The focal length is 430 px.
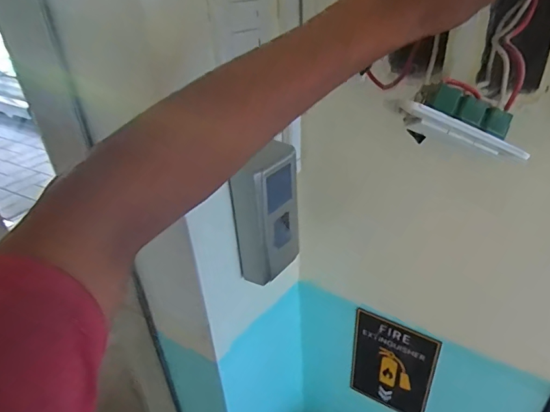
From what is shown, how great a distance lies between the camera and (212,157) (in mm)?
277

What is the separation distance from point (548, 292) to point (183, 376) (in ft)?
2.675

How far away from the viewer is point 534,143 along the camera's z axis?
43.5cm

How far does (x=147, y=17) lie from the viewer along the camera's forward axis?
33.4cm

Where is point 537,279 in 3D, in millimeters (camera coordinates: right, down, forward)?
(304, 85, 454)

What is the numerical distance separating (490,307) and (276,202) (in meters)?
0.293

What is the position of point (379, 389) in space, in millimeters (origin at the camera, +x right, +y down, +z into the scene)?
(164, 289, 632)

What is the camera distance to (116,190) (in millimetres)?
255

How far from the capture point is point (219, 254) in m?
0.468

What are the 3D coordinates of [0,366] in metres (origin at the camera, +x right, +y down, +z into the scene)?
(-0.112, 0.067, 0.187)

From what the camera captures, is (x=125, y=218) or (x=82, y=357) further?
(x=125, y=218)

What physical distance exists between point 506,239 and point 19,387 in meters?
0.482

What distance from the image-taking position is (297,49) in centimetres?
28.9

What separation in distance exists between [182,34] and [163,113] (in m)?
0.112

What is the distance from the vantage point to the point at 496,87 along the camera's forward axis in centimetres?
36.0

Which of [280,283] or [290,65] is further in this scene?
[280,283]

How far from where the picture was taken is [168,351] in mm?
950

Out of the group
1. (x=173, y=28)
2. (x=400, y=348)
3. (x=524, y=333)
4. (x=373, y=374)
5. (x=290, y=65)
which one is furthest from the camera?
(x=373, y=374)

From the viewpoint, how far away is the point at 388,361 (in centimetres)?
60.2

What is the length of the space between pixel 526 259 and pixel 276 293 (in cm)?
32.1

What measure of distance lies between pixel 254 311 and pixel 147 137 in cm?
33.6

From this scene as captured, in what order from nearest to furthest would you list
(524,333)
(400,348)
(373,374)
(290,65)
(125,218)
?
(125,218) < (290,65) < (524,333) < (400,348) < (373,374)

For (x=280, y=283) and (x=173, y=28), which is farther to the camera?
(x=280, y=283)
